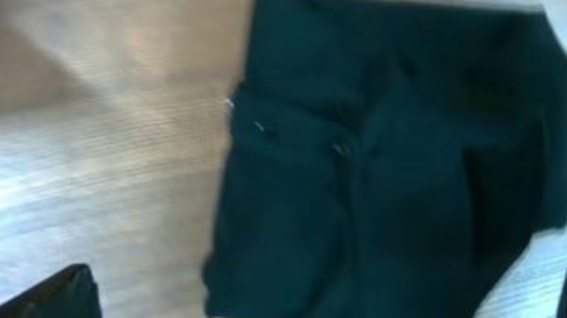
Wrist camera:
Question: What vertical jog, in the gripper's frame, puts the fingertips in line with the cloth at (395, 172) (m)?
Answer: down 0.078 m

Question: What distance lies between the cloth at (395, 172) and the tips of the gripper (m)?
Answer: 0.178 m

